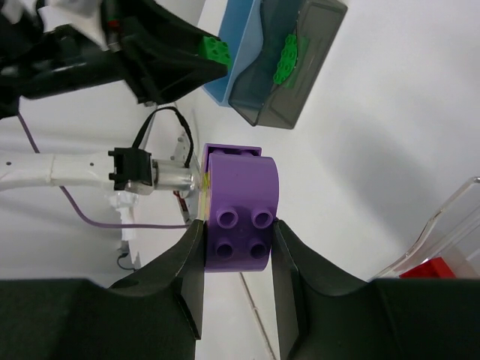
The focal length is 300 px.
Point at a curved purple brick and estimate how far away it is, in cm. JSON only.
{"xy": [244, 178], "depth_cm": 13.5}
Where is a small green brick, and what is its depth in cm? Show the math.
Location: (212, 49)
Endpoints: (200, 44), (230, 57)
Apparent size = sqrt((230 - 200)**2 + (57 - 44)**2) = 33 px
Real size ~ 3.6 cm
Depth = focal length * real size / apparent size = 300 * 3.6 / 33 = 32.7 cm
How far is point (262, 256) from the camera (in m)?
0.138
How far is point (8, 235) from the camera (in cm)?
115.3
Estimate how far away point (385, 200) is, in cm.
28.3
